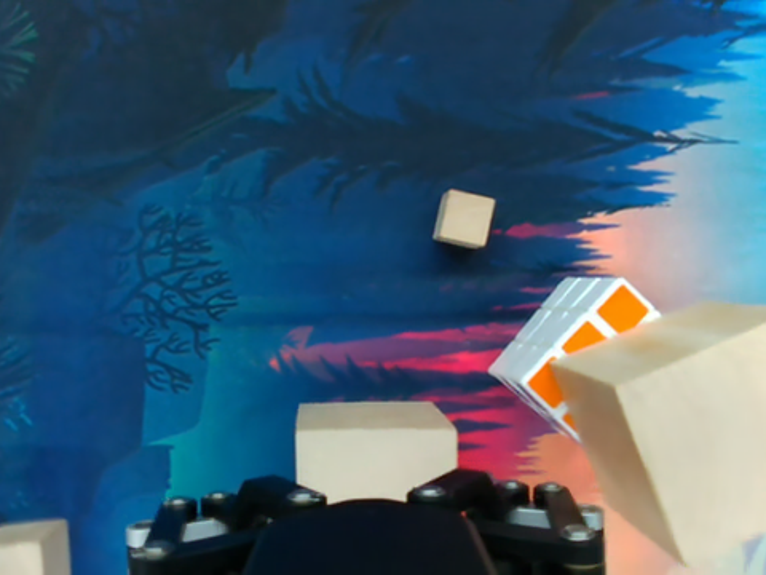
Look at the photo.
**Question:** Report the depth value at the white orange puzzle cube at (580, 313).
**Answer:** 0.275 m, roughly.

